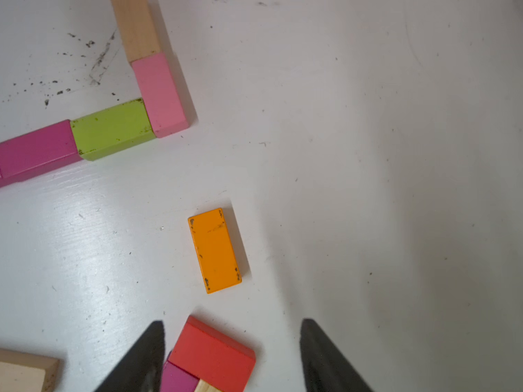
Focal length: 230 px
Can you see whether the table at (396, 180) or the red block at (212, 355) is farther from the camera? Farther: the table
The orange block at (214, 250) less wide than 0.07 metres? yep
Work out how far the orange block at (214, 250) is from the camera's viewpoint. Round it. Somewhere near 18 centimetres.
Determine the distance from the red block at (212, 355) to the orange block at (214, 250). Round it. Estimated: 7 centimetres.
